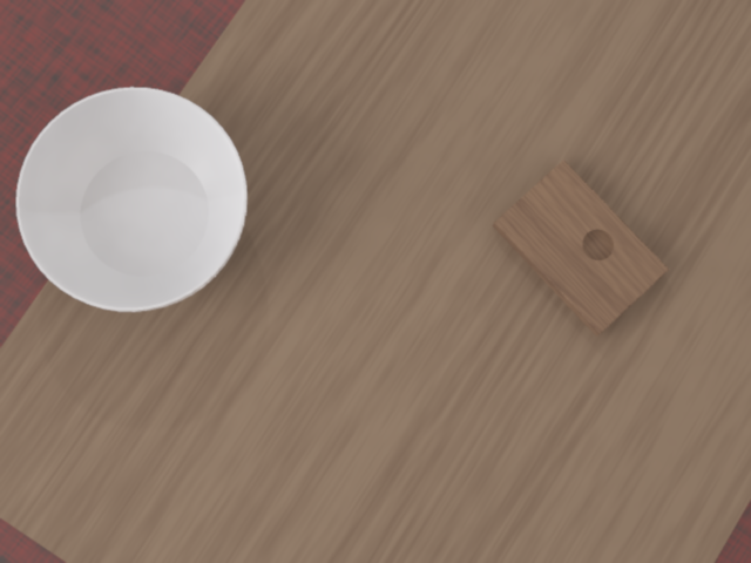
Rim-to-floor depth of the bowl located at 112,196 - 1.4 inches
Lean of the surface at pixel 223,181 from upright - 45 deg
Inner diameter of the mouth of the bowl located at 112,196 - 4.4 inches
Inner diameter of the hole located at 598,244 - 0.7 inches
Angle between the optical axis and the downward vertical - 10 deg
